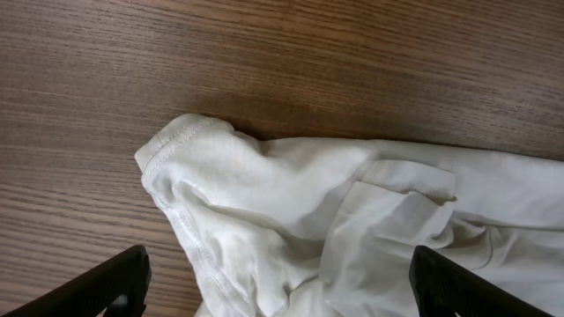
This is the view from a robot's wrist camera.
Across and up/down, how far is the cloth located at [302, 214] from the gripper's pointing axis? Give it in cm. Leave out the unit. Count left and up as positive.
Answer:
-1.4, -4.5
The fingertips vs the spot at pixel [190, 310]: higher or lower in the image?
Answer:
higher
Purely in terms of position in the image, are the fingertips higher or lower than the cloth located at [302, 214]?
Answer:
lower
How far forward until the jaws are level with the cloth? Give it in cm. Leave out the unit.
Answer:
8.5
